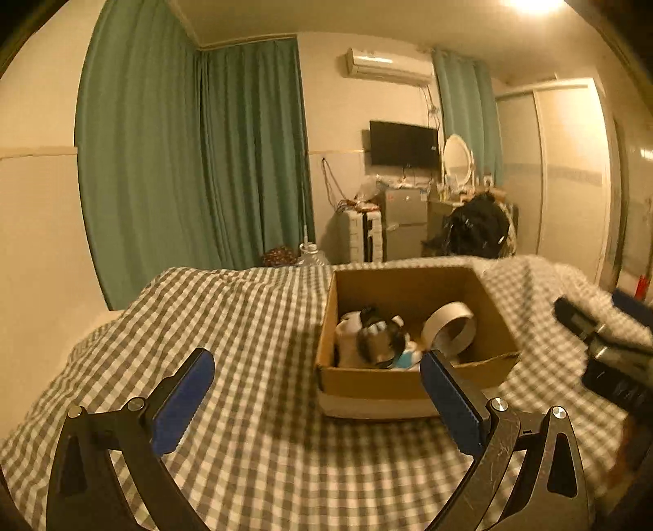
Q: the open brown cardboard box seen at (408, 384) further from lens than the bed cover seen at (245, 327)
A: no
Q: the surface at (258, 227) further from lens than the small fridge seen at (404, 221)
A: yes
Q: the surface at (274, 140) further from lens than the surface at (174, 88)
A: yes
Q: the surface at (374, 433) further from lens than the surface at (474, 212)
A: no
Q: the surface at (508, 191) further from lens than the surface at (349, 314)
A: yes
